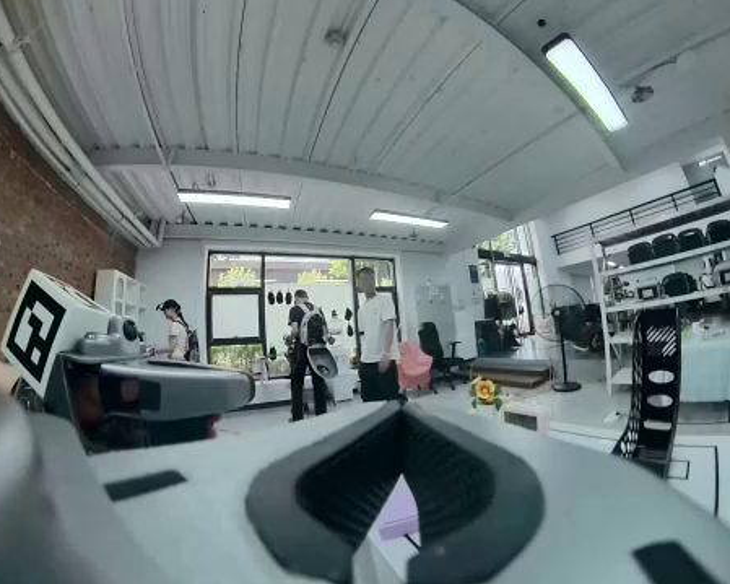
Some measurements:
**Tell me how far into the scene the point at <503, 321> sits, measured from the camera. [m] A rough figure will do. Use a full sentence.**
From the lens, the point at <503, 321> is about 5.2 m away.

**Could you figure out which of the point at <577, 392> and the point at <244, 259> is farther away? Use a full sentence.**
Given the point at <577, 392> and the point at <244, 259>, the farther one from the lens is the point at <244, 259>.

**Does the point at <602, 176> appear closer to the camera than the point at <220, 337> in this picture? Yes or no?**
Yes

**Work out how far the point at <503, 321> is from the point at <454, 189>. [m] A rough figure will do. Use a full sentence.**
In the real scene, the point at <503, 321> and the point at <454, 189> are separated by 3.7 m, point to point.

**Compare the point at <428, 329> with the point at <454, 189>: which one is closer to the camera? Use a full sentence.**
Between the point at <454, 189> and the point at <428, 329>, the nearer to the camera turns out to be the point at <454, 189>.

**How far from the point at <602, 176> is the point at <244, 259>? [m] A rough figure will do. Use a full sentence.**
The 3D distance between the point at <244, 259> and the point at <602, 176> comes to 5.7 m.

